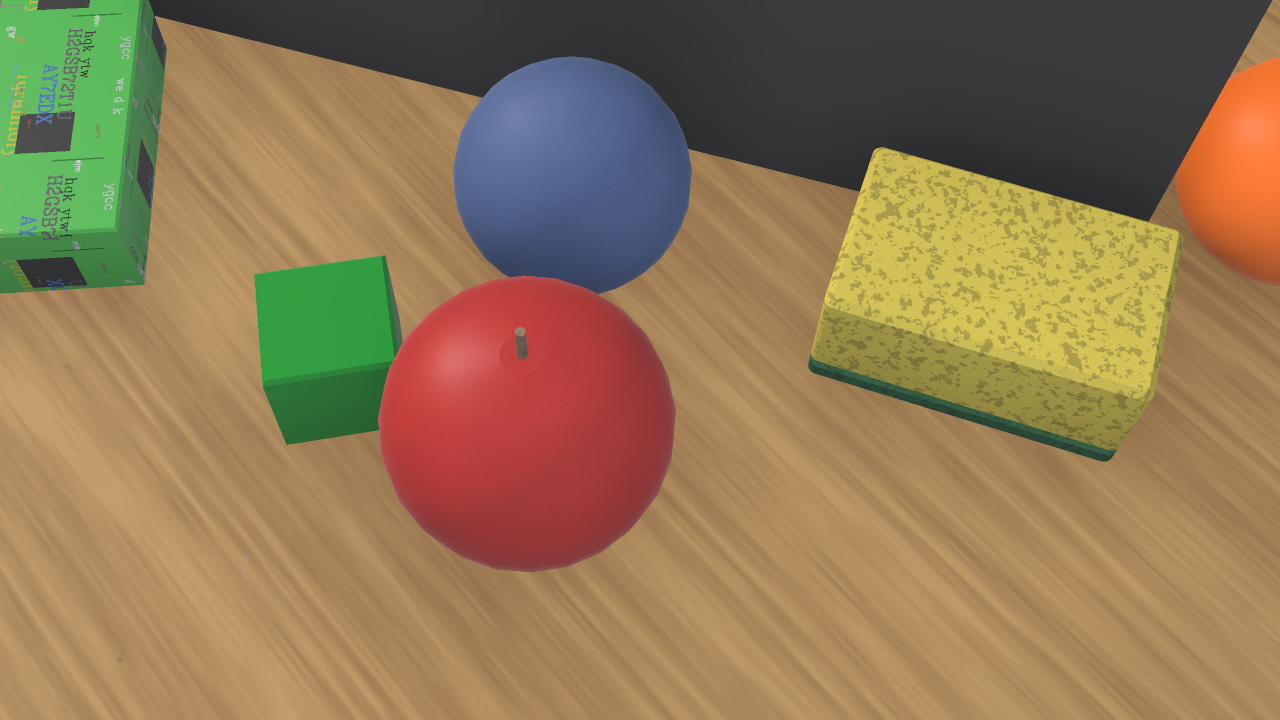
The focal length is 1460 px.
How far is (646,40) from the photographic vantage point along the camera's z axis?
1.381ft

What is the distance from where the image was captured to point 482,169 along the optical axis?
1.262ft

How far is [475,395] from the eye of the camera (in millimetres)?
335

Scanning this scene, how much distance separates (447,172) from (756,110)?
0.097 meters

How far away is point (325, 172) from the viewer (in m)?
0.449

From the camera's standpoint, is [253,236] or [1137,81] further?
[253,236]

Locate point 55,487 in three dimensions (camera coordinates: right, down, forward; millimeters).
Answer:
(-158, 35, 394)

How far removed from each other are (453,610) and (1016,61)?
0.680 feet

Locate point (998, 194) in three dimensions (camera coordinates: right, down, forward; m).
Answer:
(0.100, -0.046, 0.404)

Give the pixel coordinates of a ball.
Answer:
(572, 174)

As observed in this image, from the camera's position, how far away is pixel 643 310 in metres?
0.427

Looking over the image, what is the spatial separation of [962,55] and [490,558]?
0.183 m

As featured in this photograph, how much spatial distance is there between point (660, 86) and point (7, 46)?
195mm

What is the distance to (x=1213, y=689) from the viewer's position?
0.374 metres

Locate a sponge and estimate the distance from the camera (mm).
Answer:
[999,304], 386 mm

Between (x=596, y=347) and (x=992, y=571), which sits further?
(x=992, y=571)

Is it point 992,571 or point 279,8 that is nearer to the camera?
point 992,571

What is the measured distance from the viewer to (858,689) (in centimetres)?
37.1

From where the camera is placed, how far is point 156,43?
458 mm
